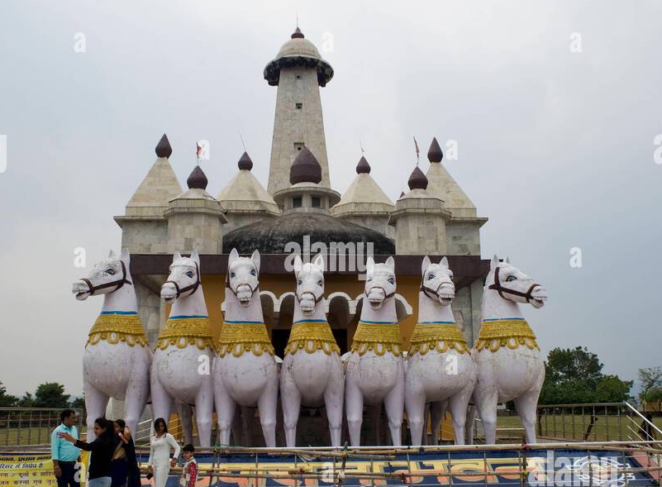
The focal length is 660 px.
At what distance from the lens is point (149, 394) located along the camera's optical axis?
491 inches

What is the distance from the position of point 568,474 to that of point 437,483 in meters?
2.27

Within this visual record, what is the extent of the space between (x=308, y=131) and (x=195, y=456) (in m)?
19.9

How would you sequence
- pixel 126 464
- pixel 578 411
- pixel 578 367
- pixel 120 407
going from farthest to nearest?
pixel 578 367 → pixel 578 411 → pixel 120 407 → pixel 126 464

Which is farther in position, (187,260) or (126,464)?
(187,260)

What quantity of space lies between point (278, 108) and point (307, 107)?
1.27m

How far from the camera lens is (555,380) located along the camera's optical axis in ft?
238

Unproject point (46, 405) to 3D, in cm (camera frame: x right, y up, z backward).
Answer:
(-1845, -1050, -4185)

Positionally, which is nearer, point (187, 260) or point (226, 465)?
point (226, 465)

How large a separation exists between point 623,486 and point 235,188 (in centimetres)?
1920

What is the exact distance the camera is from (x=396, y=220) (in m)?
22.8

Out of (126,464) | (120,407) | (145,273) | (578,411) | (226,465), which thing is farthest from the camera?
(578,411)

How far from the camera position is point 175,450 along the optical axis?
968 cm

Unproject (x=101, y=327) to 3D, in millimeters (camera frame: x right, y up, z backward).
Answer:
(-4341, -1593, -12303)

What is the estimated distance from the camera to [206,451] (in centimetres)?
1031

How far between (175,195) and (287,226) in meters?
7.87

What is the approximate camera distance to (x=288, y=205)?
25037mm

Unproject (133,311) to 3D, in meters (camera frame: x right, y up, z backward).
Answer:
(-3.85, -1.32, -12.71)

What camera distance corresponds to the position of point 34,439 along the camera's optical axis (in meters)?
28.0

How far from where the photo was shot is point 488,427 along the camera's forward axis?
484 inches

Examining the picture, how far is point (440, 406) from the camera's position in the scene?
45.1 feet

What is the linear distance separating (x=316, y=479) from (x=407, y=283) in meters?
7.65
